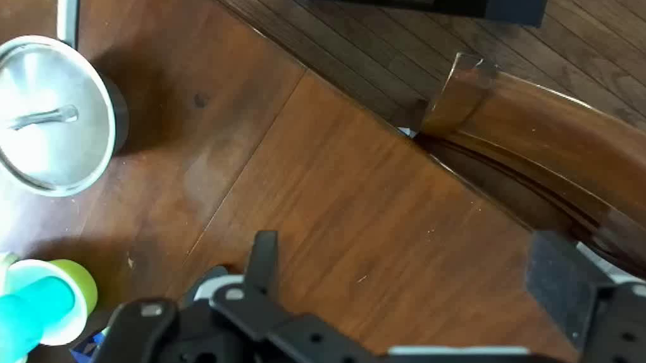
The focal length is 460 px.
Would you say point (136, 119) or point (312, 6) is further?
point (312, 6)

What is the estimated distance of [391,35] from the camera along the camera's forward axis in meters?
1.322

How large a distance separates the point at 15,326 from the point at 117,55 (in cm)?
37.3

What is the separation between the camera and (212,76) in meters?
0.614

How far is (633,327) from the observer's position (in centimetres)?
9.5

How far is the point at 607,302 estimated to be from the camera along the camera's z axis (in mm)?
114

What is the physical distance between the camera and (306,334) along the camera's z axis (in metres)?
0.092

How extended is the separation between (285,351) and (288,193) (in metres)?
0.539

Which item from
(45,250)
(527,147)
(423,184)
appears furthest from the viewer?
(45,250)

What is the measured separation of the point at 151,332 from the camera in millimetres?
99

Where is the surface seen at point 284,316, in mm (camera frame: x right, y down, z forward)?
(-9, 31, 106)

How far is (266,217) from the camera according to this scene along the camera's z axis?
63.8cm

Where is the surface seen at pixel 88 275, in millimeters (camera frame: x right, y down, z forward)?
(-360, 144, 703)

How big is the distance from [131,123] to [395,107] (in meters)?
0.864

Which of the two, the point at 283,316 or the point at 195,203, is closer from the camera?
the point at 283,316

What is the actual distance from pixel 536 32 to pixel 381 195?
909mm

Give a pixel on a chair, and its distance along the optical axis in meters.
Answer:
(573, 144), 0.432 meters

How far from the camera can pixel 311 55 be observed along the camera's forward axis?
137.5 centimetres
